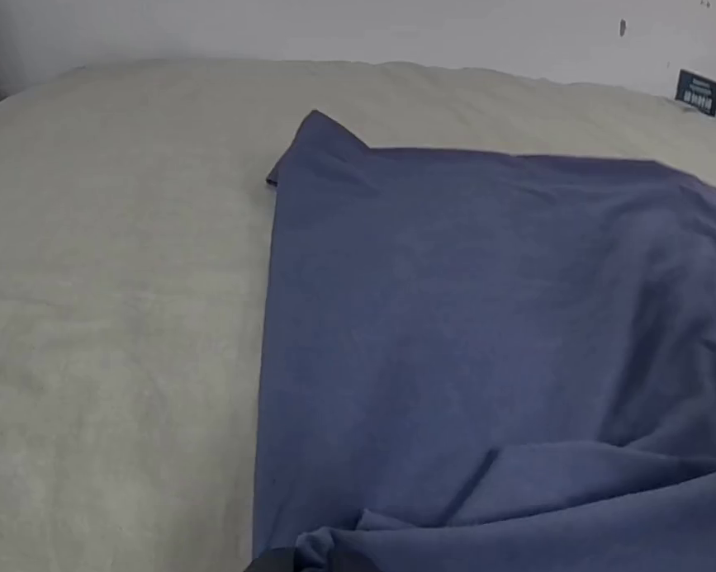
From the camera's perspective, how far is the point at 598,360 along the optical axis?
0.20 meters

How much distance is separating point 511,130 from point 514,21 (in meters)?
0.70

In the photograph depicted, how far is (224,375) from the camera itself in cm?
18.3

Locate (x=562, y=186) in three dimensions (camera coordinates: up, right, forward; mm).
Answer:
(80, 158, 340)

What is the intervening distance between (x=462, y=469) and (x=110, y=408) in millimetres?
135

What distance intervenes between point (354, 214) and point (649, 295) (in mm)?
178

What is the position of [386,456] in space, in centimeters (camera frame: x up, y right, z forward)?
(-5.8, 1.1, 15.2)

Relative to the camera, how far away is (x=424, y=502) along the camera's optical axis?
13.9 cm

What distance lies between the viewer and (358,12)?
97.0cm

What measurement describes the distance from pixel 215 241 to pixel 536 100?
0.63 metres

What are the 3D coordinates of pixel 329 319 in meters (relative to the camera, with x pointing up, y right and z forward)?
(-0.015, -0.012, 0.203)

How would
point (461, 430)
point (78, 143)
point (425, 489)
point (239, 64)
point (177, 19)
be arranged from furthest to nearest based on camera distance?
point (177, 19) → point (239, 64) → point (78, 143) → point (461, 430) → point (425, 489)

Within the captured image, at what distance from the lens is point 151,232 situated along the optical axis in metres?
0.27

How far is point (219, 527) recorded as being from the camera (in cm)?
13.0

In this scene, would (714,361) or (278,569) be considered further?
(714,361)

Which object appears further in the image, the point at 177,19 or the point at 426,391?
the point at 177,19

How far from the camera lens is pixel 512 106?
2.044 feet

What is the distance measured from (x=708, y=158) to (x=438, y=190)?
579 mm

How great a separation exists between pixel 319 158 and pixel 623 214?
0.735 ft

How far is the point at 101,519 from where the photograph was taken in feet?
0.41

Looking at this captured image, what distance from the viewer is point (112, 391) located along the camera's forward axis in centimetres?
16.9

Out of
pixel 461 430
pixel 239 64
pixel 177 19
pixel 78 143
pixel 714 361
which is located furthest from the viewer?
pixel 177 19

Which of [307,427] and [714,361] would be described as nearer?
[307,427]
